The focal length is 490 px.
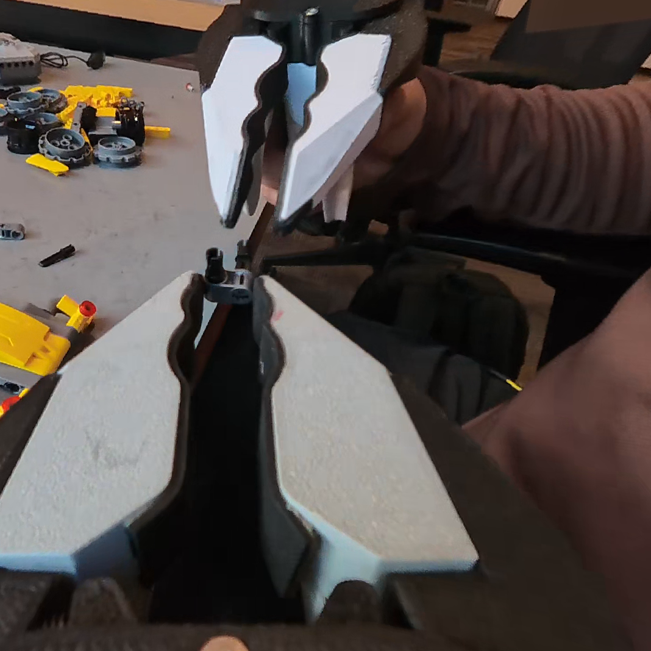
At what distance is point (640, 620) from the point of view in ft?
0.551

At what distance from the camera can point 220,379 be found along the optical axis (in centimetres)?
23.4

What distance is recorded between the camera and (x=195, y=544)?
16.8 cm

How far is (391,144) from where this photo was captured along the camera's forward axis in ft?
0.966

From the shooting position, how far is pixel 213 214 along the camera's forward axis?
350 millimetres

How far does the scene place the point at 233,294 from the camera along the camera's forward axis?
0.472ft

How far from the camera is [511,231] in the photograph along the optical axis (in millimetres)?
392

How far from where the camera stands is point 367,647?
2.09 inches

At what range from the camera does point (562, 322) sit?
0.450m
